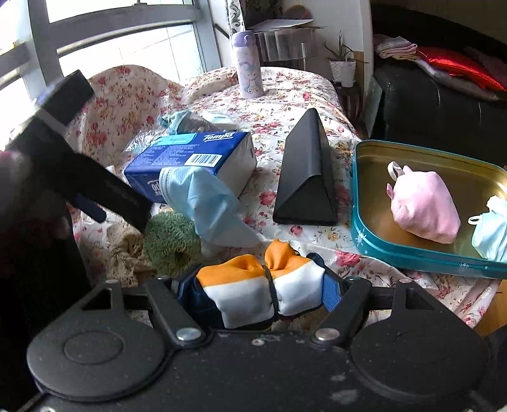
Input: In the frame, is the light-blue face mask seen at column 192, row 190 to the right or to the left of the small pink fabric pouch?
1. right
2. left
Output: 2
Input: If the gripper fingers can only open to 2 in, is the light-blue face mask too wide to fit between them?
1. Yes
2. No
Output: 2
